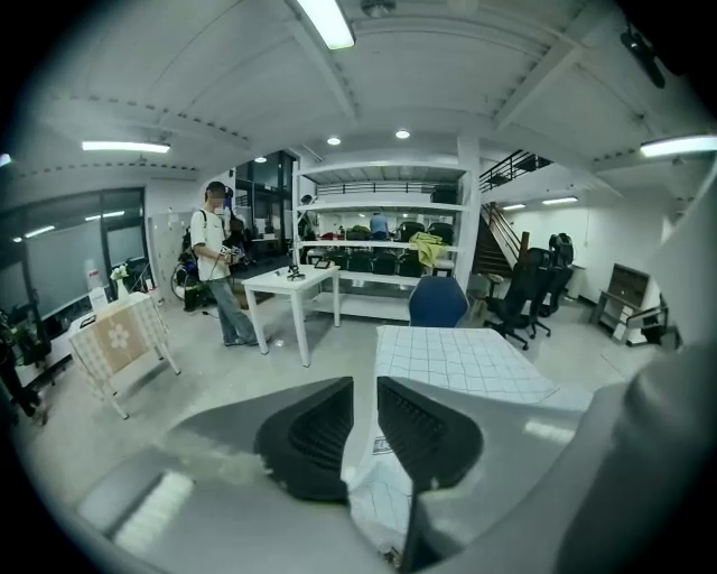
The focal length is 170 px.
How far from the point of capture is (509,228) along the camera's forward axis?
3840 millimetres

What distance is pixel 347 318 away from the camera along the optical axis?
2219 mm

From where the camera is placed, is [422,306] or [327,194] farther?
[327,194]

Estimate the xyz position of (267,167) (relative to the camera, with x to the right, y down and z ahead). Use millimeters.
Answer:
(-3450, -4506, 4776)

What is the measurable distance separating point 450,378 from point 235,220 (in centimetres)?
515.5

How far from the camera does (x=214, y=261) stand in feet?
4.126

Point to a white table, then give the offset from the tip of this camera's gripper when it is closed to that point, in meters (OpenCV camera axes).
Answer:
(292, 280), offset (-0.540, -0.146, 1.112)

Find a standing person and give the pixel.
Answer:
[219,259]

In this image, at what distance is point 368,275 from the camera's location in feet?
6.345

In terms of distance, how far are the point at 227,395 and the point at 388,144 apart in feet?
25.275

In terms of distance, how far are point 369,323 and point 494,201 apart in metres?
5.879

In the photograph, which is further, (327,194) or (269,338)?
(327,194)

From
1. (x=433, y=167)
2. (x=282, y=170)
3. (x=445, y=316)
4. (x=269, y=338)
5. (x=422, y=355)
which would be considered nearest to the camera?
(x=422, y=355)

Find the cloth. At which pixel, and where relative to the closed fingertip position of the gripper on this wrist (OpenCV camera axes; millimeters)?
[459, 360], offset (367, 209, 474)

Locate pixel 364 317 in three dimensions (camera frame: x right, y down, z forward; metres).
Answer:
(0.016, 0.334, 2.261)

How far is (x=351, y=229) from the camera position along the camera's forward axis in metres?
2.065

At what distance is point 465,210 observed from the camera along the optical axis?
1424 millimetres

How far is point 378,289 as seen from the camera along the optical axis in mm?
2553

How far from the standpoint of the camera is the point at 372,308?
84.58 inches

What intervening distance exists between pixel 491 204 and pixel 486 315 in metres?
4.927
